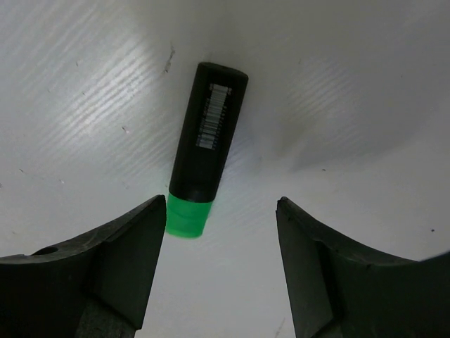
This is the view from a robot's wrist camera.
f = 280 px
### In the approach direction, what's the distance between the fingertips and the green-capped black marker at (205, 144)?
0.6 in.

